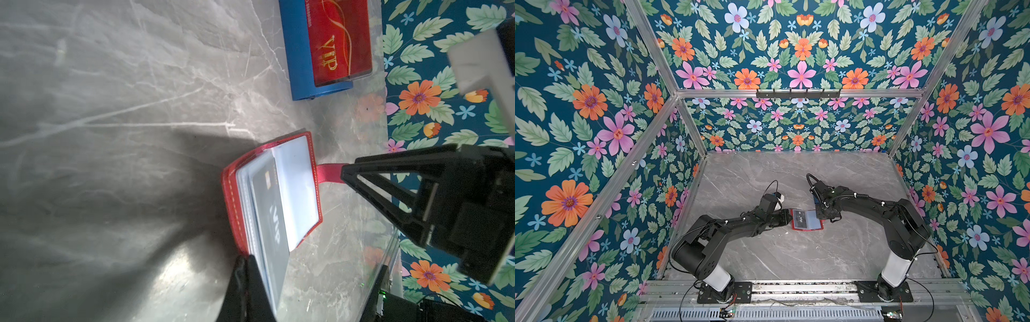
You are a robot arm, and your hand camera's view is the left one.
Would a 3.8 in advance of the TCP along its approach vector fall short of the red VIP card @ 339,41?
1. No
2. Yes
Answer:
2
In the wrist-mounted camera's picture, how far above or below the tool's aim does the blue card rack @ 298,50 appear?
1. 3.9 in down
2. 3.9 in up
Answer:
2
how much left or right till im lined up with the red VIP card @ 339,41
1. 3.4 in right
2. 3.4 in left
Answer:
1
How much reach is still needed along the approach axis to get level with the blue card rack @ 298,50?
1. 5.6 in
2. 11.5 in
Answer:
1
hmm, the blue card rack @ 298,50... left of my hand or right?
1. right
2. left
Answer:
1
